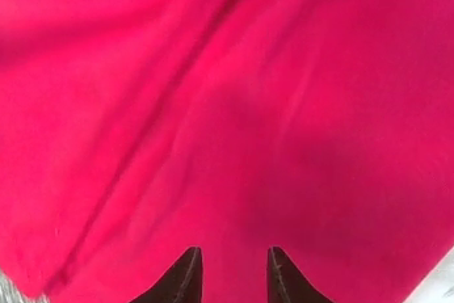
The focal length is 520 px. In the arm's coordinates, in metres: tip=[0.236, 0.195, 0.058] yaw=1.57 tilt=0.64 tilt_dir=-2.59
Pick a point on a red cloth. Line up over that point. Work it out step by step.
Red cloth: at (232, 64)
Going straight down, the gripper lands at: (281, 204)
Offset right in the picture ≈ -0.017 m
Offset up in the picture ≈ 0.051 m
Picture right, in the arm's axes = (cos(yaw), sin(yaw)) = (cos(1.57), sin(1.57)) = (0.001, 1.000)
Picture up, in the arm's axes = (-sin(yaw), cos(yaw)) = (-1.000, 0.001)
Move = offset right × picture right + offset up × picture up = -0.017 × (0.001, 1.000) + 0.051 × (-1.000, 0.001) = (-0.051, -0.017) m
Goal = tip + move = (0.236, 0.195) + (-0.051, -0.017) = (0.185, 0.178) m
Distance to move = √((-0.051)² + (-0.017)²) = 0.054 m
Lined up before the move (within 0.02 m)? 0.054 ≥ 0.02, so no
